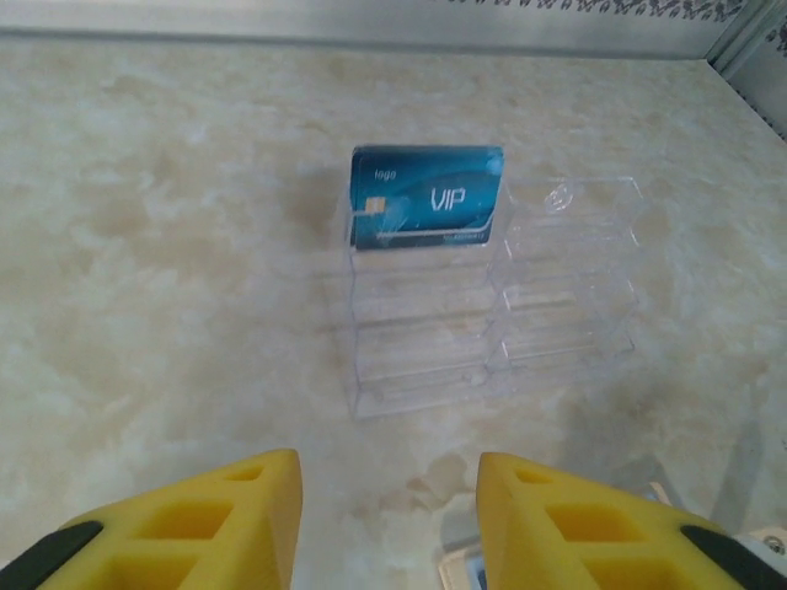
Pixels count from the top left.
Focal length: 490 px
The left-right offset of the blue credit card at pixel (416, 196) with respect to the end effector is 1.5 centimeters to the right.
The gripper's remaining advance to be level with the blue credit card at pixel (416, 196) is 19.9 centimeters.
